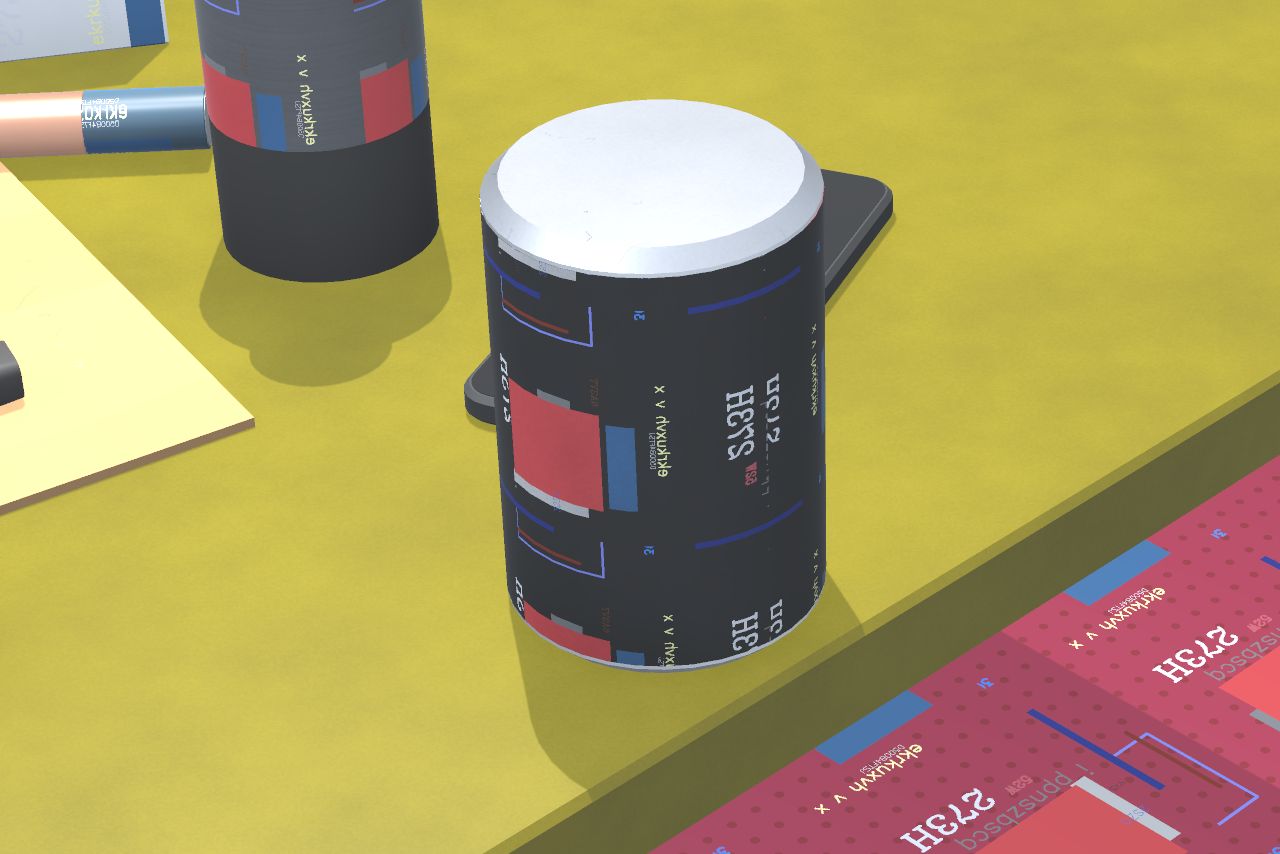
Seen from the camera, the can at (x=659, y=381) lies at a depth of 682 mm.
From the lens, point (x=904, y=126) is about 943 mm away.
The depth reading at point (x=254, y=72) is 848 mm.
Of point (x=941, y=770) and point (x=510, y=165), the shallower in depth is point (x=510, y=165).
